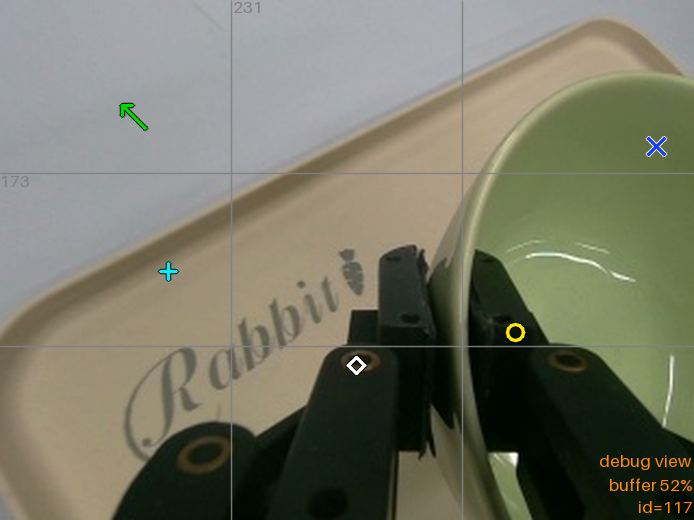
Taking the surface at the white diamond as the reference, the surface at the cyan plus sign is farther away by 10.8 cm.
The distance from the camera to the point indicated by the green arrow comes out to 20.6 cm.
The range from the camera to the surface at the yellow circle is 7.0 cm.
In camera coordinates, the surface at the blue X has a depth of 9.6 cm.
